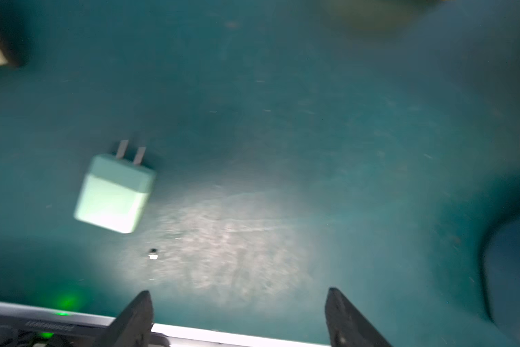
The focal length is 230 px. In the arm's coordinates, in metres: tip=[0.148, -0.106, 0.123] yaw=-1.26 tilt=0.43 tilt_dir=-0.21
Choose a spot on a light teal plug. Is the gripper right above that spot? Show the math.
Light teal plug: pixel (116, 188)
Where the gripper would land: (211, 201)
Gap right in the image: about -0.071 m
Gap up in the image: about 0.021 m
Image right, in the arm's axes = (cos(yaw), sin(yaw)) = (cos(-1.26), sin(-1.26)) = (0.306, -0.952)
Image up, in the arm's axes = (-sin(yaw), cos(yaw)) = (0.952, 0.306)
Move = gap right * image right + gap up * image up = -0.071 * (0.306, -0.952) + 0.021 * (0.952, 0.306) = (-0.002, 0.074) m
Target = tip + move = (0.148, -0.106) + (-0.002, 0.074) = (0.146, -0.032) m
Length of the move = sqrt((-0.002)^2 + 0.074^2) = 0.074 m
Lined up (within 0.02 m)? 0.074 >= 0.02, so no
